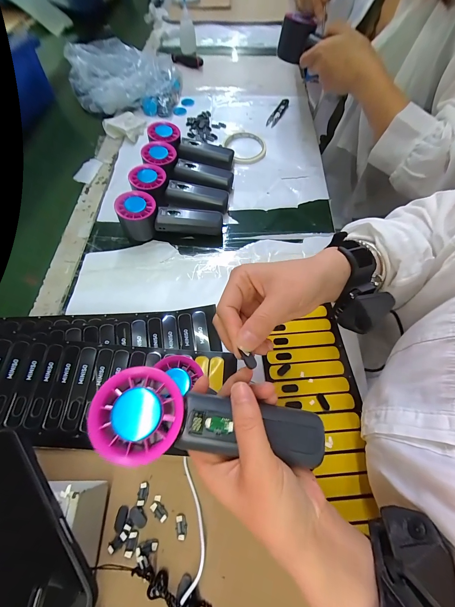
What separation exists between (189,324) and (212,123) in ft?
1.533

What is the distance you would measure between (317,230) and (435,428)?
1.038ft

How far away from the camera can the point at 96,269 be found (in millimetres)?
379

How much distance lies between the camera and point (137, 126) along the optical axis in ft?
1.707

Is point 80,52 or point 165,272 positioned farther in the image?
point 80,52

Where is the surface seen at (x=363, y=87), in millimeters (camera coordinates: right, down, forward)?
(203, -323, 377)

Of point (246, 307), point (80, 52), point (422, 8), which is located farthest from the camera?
point (80, 52)

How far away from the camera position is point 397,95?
37.1 centimetres

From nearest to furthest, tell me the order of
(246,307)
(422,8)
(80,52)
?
1. (246,307)
2. (422,8)
3. (80,52)

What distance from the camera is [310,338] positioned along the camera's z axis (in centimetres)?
33.0

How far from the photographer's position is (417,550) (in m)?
0.152

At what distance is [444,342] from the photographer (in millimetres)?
207

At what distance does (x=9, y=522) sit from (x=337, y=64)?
649 mm

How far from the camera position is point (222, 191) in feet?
1.458

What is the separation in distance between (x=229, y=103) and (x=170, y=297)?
0.506 metres

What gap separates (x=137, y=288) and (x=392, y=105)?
0.473m

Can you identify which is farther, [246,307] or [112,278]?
[112,278]

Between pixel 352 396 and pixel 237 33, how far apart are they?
3.455 feet

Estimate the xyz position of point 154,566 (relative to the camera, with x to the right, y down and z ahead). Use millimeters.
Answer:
(-67, 243, 233)

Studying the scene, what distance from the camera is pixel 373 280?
10.32 inches

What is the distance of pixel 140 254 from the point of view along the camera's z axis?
39.1 centimetres

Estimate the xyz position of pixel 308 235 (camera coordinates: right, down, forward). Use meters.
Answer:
(0.133, -0.112, 0.412)

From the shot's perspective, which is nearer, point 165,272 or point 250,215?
point 165,272
